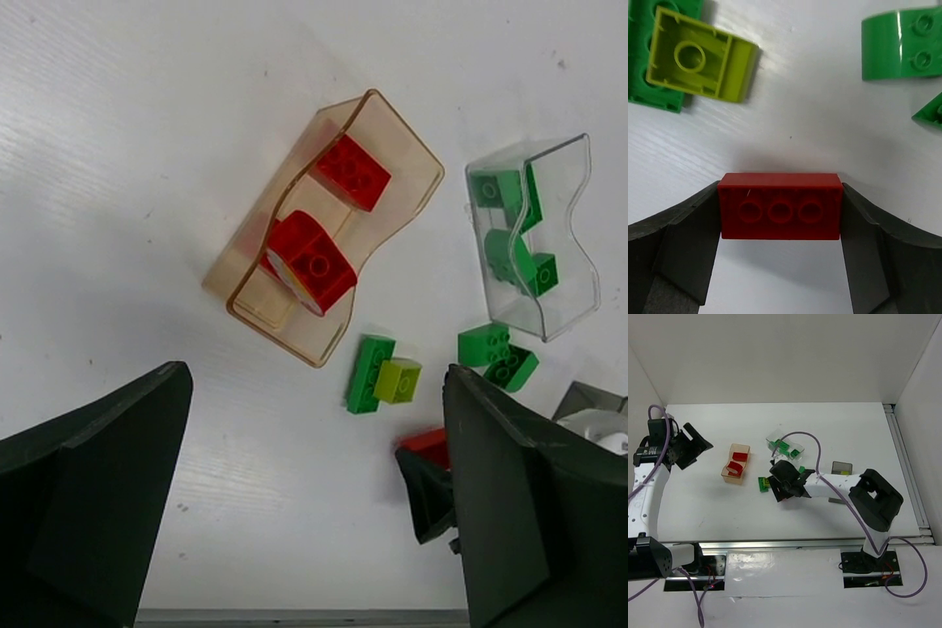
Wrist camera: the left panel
how far do I still have to push forward to be even with the tan container at (400, 144)
(in inches) Number only. Answer: 8.9
What lateral correction lines the TCP up with the tan container at (400, 144) in inches? Answer: 2.1 to the right
